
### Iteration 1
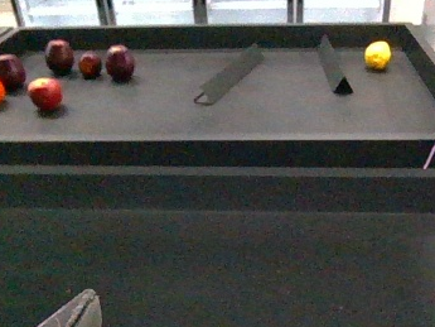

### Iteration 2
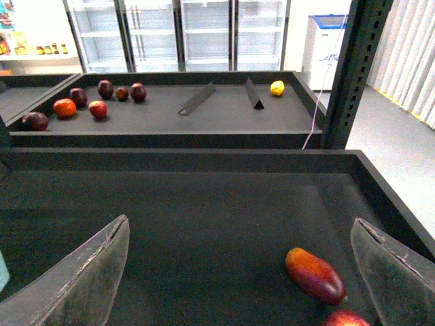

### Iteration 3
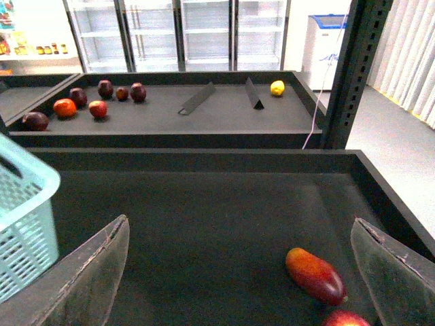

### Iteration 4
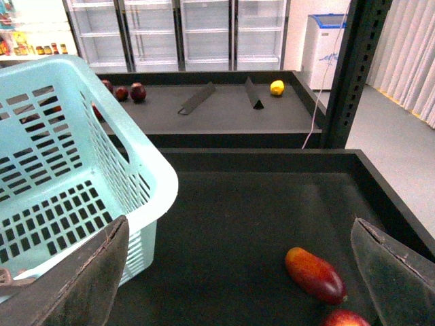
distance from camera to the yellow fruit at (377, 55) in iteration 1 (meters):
1.335
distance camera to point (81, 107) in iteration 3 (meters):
1.280
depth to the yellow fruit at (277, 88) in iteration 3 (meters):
1.338
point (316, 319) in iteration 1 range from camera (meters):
0.616
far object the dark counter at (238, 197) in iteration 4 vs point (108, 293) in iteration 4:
dark counter at (238, 197) in iteration 4
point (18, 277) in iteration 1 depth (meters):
0.741
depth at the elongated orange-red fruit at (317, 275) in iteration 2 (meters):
0.477
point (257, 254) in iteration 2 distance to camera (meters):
0.573
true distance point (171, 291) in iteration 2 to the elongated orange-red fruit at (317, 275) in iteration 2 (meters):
0.270
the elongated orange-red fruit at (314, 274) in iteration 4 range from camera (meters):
0.473
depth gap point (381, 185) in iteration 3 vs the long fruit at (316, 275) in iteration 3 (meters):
0.194
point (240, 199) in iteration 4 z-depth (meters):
0.716
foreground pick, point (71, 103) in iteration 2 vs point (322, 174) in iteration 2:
point (322, 174) in iteration 2
